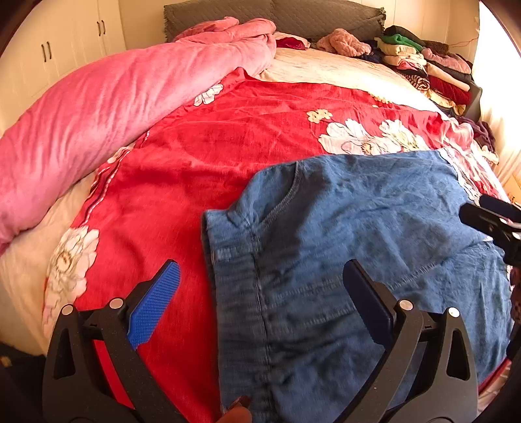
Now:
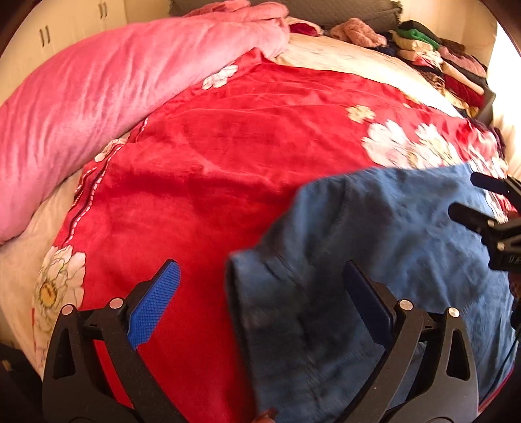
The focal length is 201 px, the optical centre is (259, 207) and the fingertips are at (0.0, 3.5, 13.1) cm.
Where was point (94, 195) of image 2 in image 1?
[108, 187]
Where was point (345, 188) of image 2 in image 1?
[295, 170]
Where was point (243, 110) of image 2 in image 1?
[224, 121]
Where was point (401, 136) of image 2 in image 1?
[359, 131]
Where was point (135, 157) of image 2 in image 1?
[142, 158]
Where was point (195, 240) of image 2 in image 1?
[185, 214]
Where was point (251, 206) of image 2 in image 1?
[225, 188]
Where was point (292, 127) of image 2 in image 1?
[259, 130]
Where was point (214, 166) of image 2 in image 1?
[199, 162]
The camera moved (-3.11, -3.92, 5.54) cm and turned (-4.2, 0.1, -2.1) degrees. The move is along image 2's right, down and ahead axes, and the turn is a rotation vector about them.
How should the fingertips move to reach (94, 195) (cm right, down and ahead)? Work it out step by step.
In image 1: (108, 187)
Lens distortion: too large to triangulate
Depth by eye ~ 17.2 cm
Right of the camera ~ -19.0 cm
Down from the camera ~ -1.4 cm
From the fingertips = (right, down, depth) - fingertips = (-19.0, -1.4, 17.2) - (0.0, 3.5, 13.1) = (-19.0, -4.9, 4.1) cm
Between the fingers? no
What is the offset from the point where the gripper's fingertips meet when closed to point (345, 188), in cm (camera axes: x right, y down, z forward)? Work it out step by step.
In image 1: (295, 170)
Lens distortion: too large to triangulate
Depth by eye ~ 15.4 cm
Right of the camera ~ 7.0 cm
Down from the camera ~ -1.6 cm
From the fingertips = (right, down, depth) - fingertips = (7.0, -1.6, 15.4) - (0.0, 3.5, 13.1) = (7.0, -5.1, 2.3) cm
Between the fingers? no
